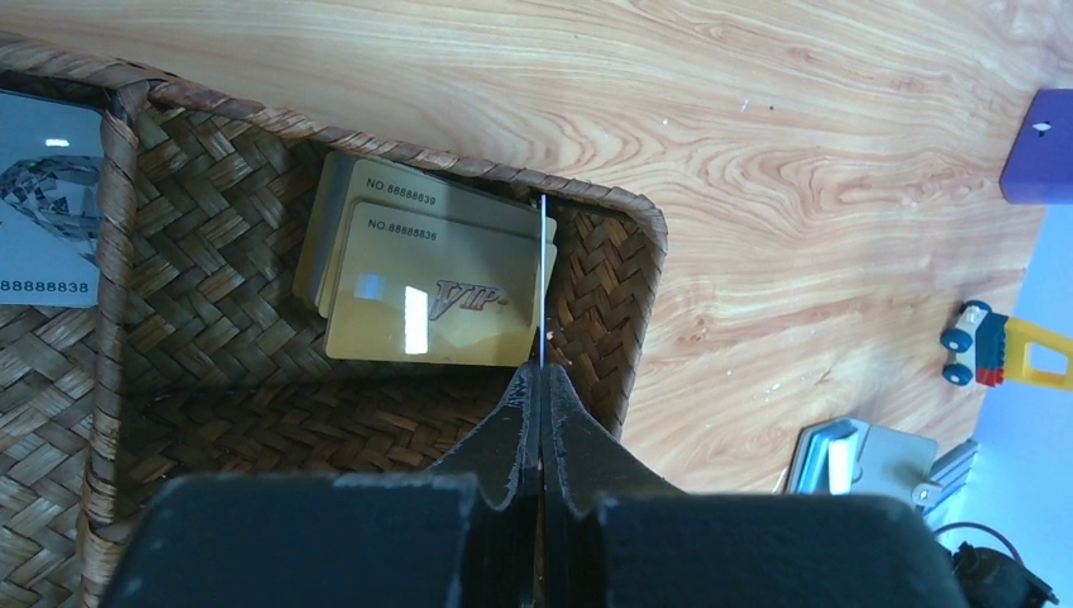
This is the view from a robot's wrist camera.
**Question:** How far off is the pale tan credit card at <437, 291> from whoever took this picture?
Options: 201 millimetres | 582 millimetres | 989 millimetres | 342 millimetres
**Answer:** 201 millimetres

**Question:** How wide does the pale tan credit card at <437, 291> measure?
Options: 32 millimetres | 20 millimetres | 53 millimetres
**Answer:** 53 millimetres

